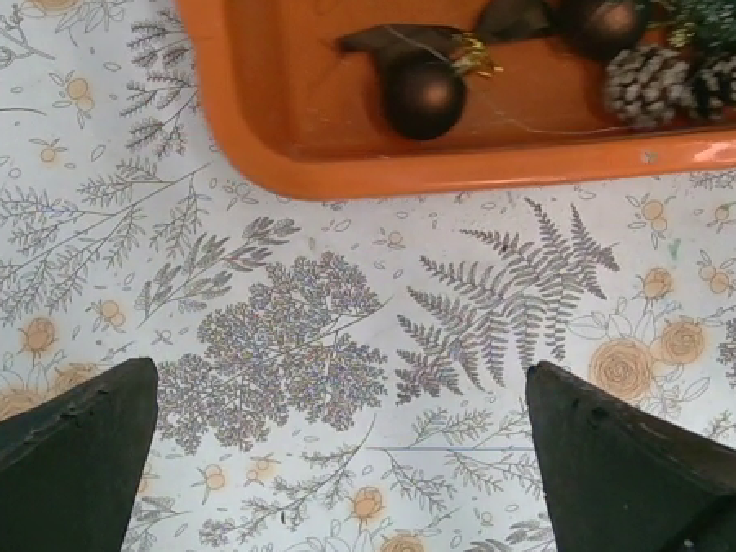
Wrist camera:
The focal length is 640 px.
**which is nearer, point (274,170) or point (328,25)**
point (274,170)

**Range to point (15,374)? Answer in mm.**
370

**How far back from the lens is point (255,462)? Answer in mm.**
379

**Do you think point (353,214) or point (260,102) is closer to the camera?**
point (260,102)

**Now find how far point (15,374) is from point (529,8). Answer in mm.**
365

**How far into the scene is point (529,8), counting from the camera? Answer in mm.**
358

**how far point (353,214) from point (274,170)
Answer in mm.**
104

